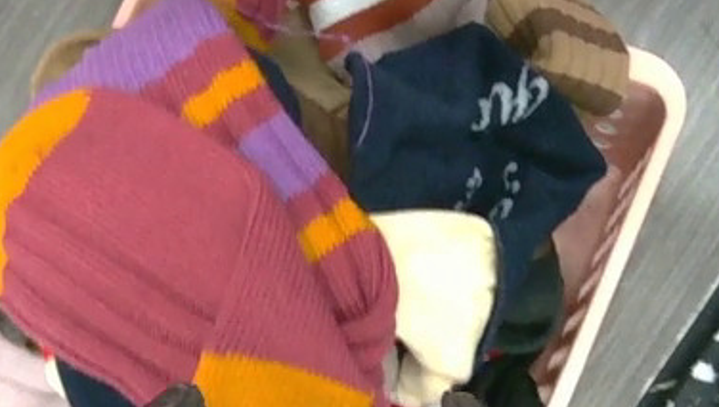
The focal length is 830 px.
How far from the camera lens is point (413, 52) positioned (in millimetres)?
250

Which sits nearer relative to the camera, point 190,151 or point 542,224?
point 190,151

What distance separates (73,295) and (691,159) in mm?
262

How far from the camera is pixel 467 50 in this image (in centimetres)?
25.2

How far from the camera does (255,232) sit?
20.6 cm

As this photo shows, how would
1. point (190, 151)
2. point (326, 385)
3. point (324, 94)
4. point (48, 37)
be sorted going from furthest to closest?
point (48, 37) > point (324, 94) > point (190, 151) > point (326, 385)

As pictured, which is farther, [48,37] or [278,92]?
[48,37]

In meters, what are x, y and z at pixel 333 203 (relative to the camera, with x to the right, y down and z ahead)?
(-0.007, 0.000, 0.219)

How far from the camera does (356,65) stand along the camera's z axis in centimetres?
22.6

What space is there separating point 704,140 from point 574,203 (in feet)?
0.378

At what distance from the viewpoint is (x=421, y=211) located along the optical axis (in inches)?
9.25

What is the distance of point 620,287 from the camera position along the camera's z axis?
0.349m

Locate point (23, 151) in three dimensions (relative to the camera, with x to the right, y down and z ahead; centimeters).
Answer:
(-9.8, -1.5, 24.0)

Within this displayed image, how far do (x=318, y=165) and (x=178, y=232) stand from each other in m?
0.041

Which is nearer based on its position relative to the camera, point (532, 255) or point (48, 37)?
point (532, 255)

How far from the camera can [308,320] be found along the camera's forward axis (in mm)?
200

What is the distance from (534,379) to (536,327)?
0.068 ft

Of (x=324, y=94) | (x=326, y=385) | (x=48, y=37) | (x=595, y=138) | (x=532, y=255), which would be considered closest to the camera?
(x=326, y=385)

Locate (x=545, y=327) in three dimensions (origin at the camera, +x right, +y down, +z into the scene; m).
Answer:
(0.062, 0.041, 0.273)

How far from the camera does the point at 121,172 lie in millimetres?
223

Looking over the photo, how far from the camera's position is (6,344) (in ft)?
0.805

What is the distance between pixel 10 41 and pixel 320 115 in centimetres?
26.7
